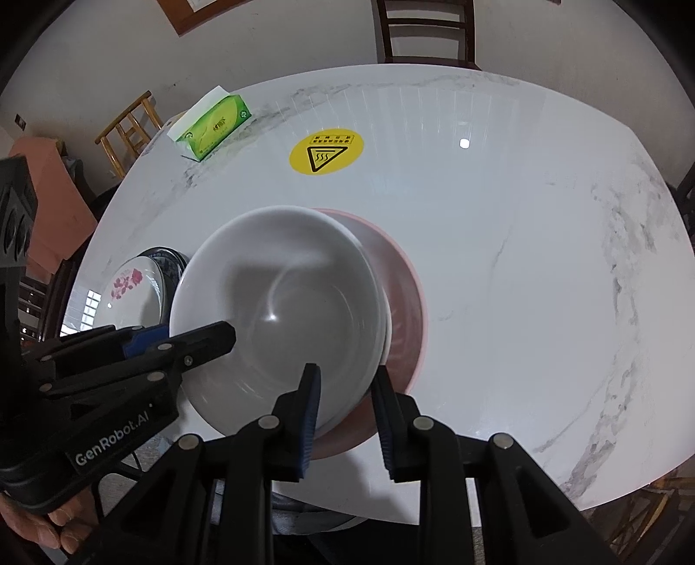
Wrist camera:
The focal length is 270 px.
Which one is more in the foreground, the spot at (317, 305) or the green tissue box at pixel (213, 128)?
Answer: the spot at (317, 305)
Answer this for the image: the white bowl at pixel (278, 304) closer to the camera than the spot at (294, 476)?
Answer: no
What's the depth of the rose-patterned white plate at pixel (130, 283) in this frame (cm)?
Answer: 27.0 cm
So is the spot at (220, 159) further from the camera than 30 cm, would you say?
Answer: yes
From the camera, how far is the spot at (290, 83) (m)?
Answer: 0.419 m
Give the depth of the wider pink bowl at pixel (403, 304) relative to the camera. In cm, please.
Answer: 13.5 cm
